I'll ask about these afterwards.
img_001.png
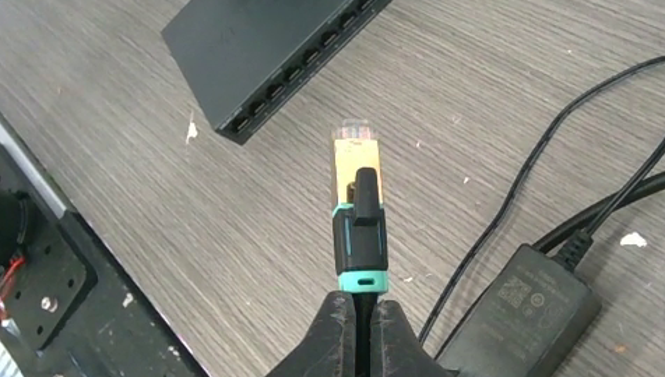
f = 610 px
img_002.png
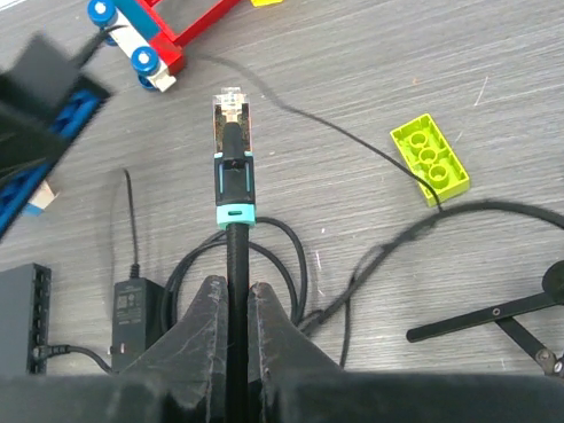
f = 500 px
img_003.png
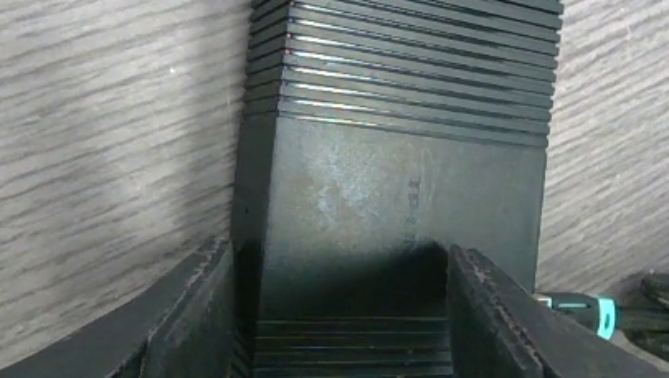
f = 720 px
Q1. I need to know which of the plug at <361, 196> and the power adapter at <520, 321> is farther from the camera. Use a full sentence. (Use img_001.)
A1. Given the plug at <361, 196> and the power adapter at <520, 321>, the farther one from the lens is the power adapter.

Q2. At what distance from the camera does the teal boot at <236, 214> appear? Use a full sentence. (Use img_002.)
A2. The teal boot at <236, 214> is at a depth of 0.137 m.

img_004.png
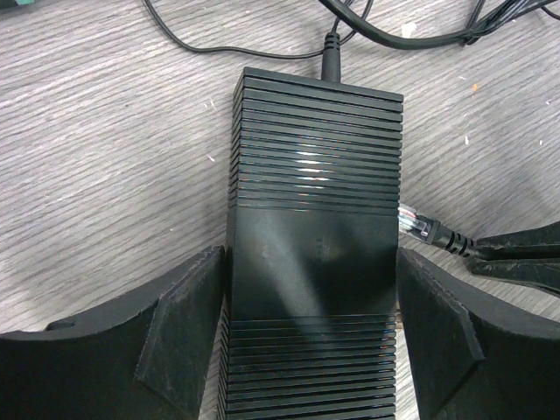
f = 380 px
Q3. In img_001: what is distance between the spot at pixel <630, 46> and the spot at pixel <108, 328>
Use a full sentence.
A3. Between the spot at pixel <630, 46> and the spot at pixel <108, 328>, the distance is 0.344 m.

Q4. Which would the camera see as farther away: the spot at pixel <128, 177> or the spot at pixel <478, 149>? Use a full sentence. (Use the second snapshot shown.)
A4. As for the spot at pixel <128, 177> and the spot at pixel <478, 149>, the farther away is the spot at pixel <128, 177>.

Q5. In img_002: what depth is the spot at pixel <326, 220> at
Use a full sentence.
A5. From where the picture was taken, the spot at pixel <326, 220> is about 0.410 m away.

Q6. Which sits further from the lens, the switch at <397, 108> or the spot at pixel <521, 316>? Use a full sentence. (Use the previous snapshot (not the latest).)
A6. Between the spot at pixel <521, 316> and the switch at <397, 108>, the one lying at greater depth is the switch at <397, 108>.

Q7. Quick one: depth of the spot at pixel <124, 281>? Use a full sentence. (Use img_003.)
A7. The scene depth at the spot at pixel <124, 281> is 0.151 m.

